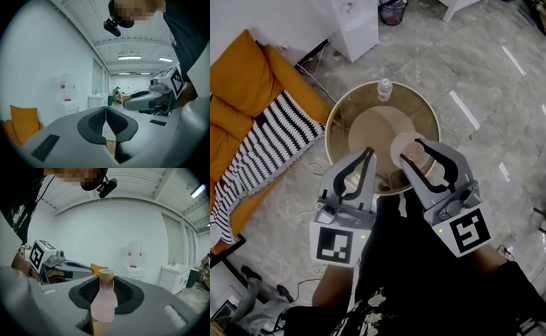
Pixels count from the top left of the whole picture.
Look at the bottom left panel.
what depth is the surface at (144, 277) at Estimated at 966 mm.
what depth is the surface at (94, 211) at Estimated at 1253 mm.
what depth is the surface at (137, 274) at Estimated at 726 mm.
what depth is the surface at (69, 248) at Estimated at 1375 mm.
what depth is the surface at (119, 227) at Estimated at 1113 mm.
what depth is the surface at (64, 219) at Estimated at 1510 mm.
